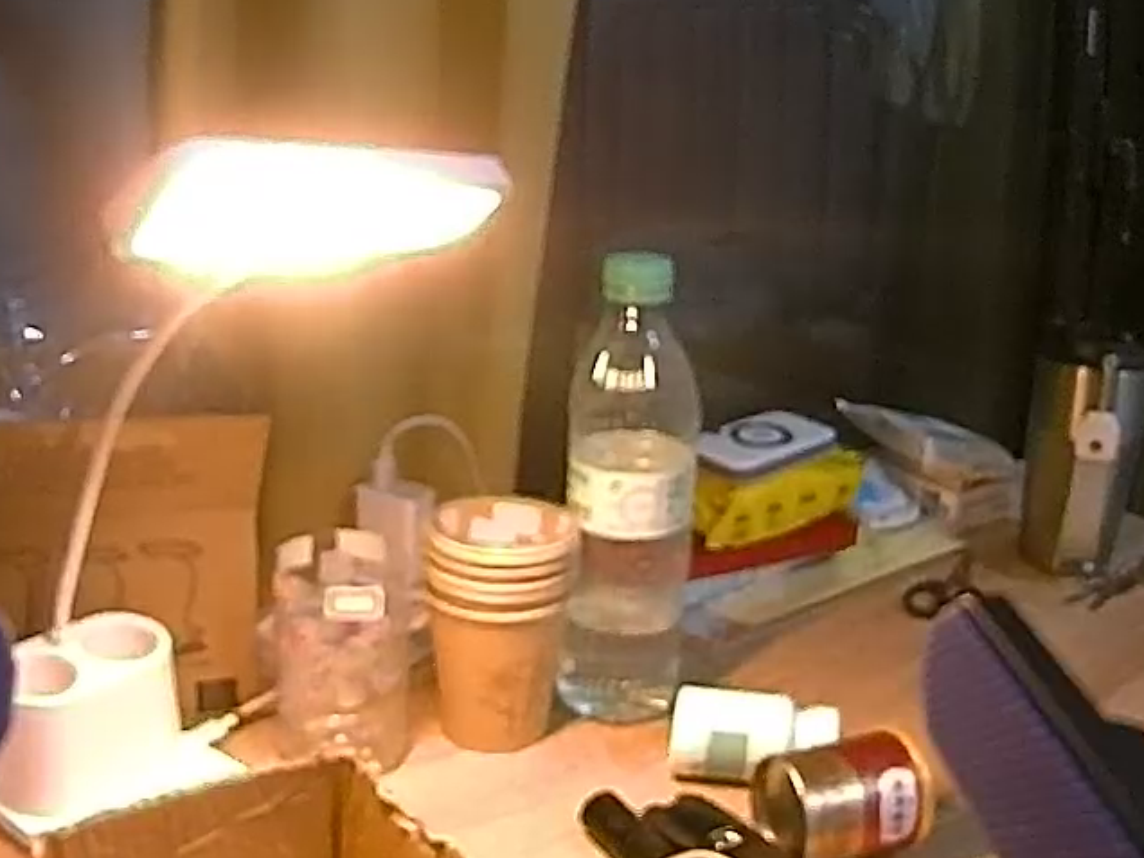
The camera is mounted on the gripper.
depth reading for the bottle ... 499 millimetres
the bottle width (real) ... 59 millimetres
